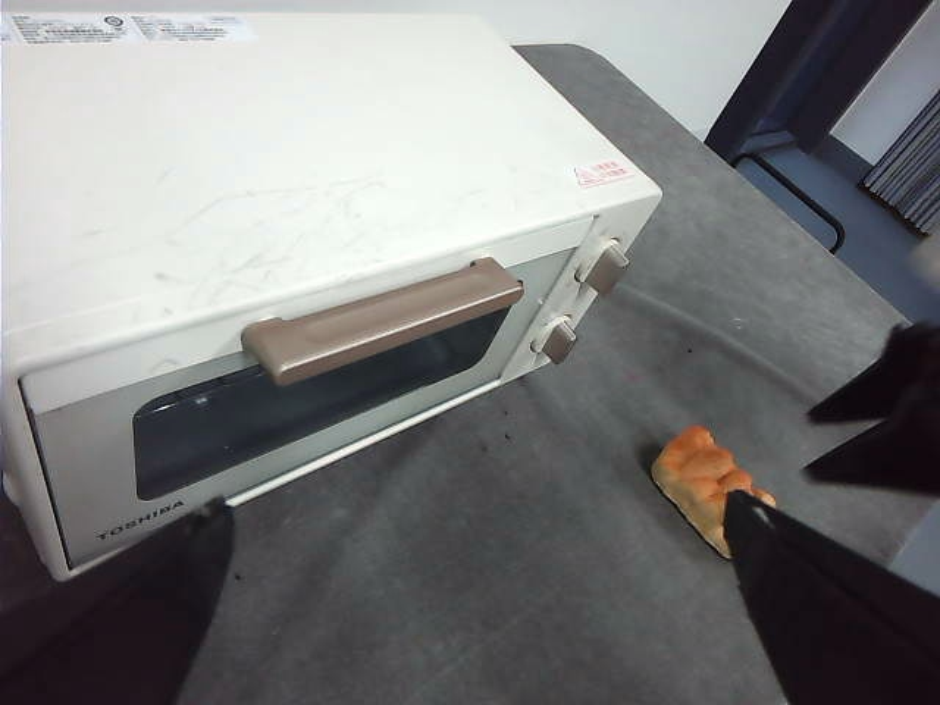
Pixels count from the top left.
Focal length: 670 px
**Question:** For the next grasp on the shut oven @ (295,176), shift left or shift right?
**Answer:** Should be left.

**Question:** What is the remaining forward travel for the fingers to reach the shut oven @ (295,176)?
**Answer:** That'd be 21.1 cm.

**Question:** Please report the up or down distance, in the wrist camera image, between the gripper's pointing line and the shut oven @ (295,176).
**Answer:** About 3.9 cm up.

